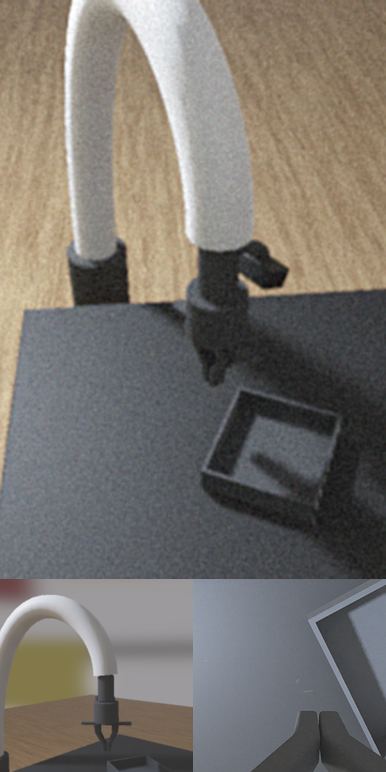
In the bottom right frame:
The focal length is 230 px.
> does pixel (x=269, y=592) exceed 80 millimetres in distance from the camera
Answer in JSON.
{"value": true}
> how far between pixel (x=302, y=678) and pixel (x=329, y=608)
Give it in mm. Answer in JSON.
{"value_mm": 65}
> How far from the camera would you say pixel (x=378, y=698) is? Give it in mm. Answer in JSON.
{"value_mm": 188}
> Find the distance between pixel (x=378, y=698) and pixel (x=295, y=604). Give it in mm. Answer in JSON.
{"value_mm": 100}
